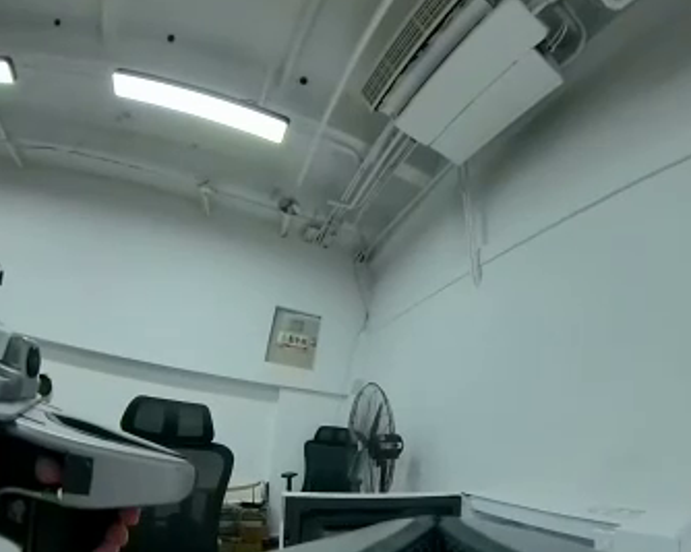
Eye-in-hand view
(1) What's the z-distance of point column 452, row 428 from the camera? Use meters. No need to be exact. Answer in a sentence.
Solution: In this image, the depth of point column 452, row 428 is roughly 1.45 m.
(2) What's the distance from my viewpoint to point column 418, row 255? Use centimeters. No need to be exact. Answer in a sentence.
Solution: In this image, the depth of point column 418, row 255 is roughly 249 cm.
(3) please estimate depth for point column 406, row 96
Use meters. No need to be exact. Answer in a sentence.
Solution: The range from the camera to point column 406, row 96 is 1.74 m.
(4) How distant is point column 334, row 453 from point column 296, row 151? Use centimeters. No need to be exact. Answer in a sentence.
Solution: A straight line from point column 296, row 151 to point column 334, row 453 would be 248 cm long.
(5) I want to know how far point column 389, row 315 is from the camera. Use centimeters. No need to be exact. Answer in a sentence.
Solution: From the lens, point column 389, row 315 is about 263 cm away.
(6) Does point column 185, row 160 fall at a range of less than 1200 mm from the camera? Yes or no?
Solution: no
